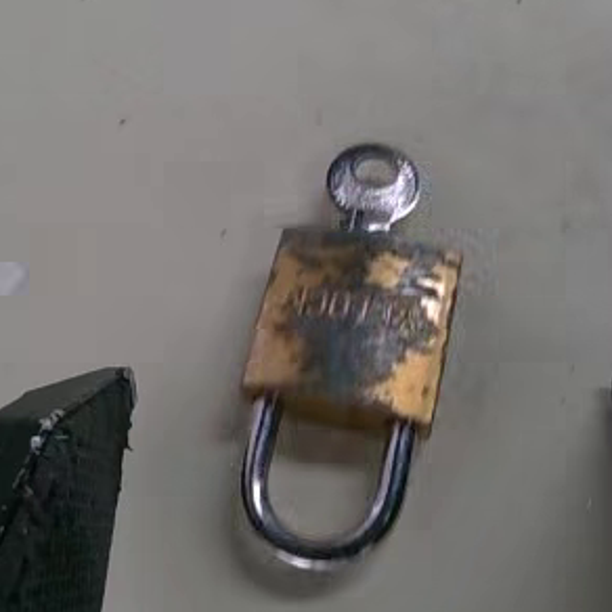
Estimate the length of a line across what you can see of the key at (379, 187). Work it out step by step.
Actual span ≈ 1.3 cm
Edges: (328, 187), (420, 187)
Span in pixels = 420 - 328 = 92 px
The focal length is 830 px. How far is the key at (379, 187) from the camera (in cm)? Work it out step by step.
Distance from the camera = focal length · actual span / span in pixels = 830 · 1.3 / 92 = 11.7 cm
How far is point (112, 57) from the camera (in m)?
0.14
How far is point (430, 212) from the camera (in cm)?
11.7
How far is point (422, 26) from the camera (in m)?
0.13
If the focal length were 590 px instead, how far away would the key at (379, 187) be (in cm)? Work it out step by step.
Distance from the camera = focal length · actual span / span in pixels = 590 · 1.3 / 92 = 8.3 cm
